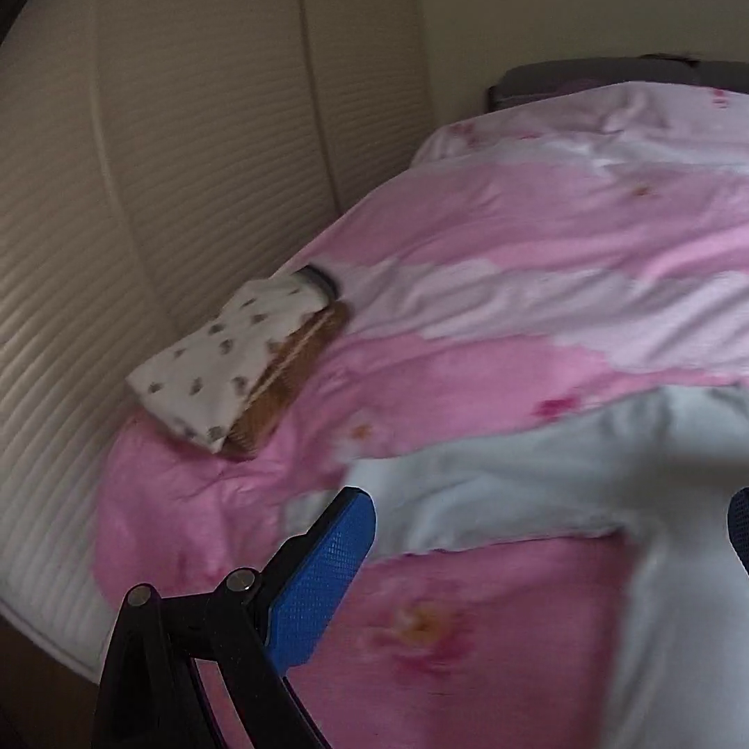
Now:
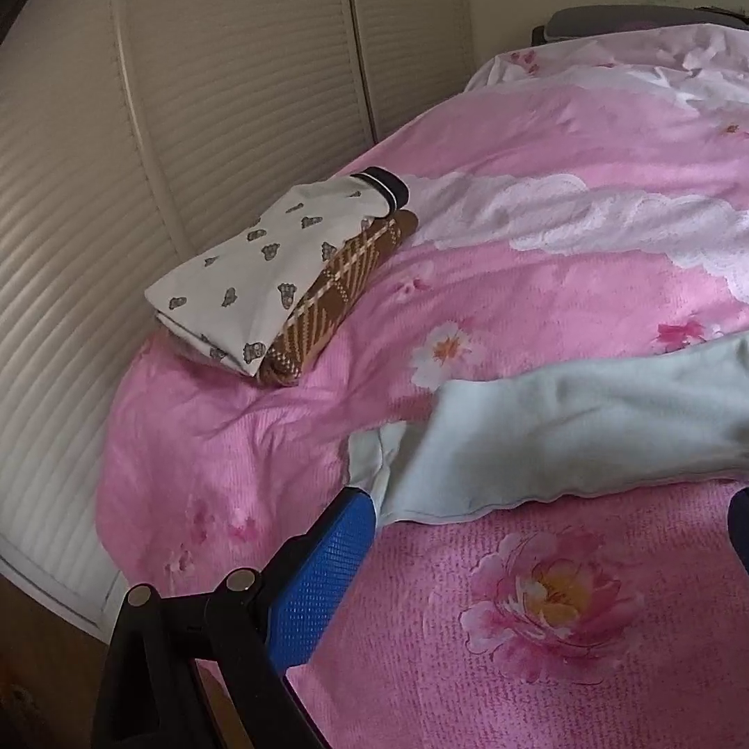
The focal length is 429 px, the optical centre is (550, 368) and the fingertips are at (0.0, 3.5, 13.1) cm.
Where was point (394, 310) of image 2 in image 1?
[328, 395]
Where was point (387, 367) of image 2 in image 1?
[319, 445]
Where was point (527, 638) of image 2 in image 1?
[400, 655]
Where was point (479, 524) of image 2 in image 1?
[372, 569]
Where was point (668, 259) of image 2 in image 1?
[551, 339]
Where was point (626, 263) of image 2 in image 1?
[513, 346]
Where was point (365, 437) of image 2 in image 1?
[295, 503]
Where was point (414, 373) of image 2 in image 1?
[337, 450]
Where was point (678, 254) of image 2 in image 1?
[563, 332]
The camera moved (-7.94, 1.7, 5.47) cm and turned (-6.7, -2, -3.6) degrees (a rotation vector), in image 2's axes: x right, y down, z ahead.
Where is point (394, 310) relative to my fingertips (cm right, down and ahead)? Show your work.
Match in image 1: (328, 395)
Lens distortion: too large to triangulate
Depth ~ 34.9 cm
Right of the camera ~ -13.4 cm
Down from the camera ~ -5.0 cm
Offset = (right, down, depth) - fingertips = (-13.4, -5.0, 34.9) - (0.0, 3.5, 13.1) = (-13.4, -8.5, 21.8) cm
Between the fingers? no
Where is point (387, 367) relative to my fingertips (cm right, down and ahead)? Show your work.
Match in image 1: (319, 445)
Lens distortion: too large to triangulate
Depth ~ 30.8 cm
Right of the camera ~ -12.3 cm
Down from the camera ~ -0.1 cm
Offset = (right, down, depth) - fingertips = (-12.3, -0.1, 30.8) - (0.0, 3.5, 13.1) = (-12.3, -3.6, 17.7) cm
Between the fingers? no
